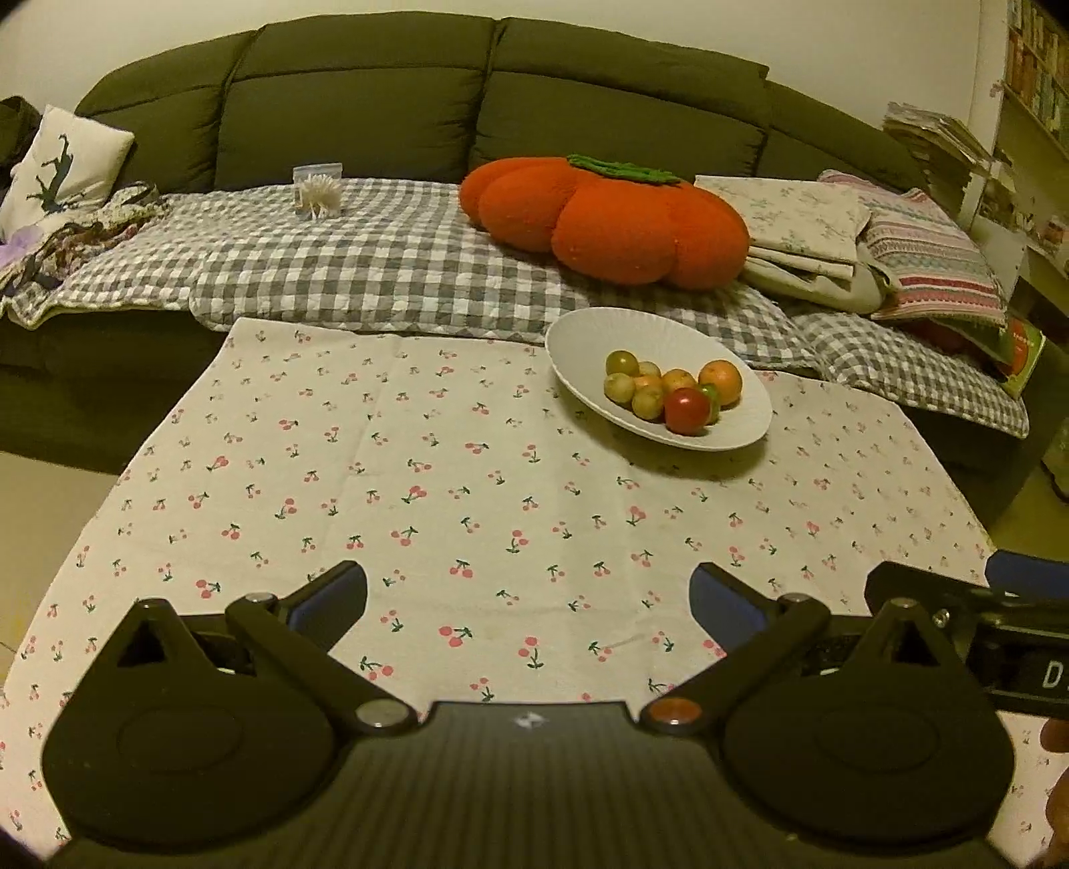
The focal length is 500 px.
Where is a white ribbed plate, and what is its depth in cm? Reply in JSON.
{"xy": [584, 336], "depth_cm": 45.3}
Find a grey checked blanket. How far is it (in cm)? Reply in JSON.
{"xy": [402, 261], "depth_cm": 47.7}
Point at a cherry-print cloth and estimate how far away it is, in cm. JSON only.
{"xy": [528, 544], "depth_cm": 30.2}
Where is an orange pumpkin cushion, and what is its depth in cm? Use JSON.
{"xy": [614, 221], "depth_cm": 44.7}
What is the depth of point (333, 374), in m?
0.415
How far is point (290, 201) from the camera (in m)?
0.703
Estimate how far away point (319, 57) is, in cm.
72.3
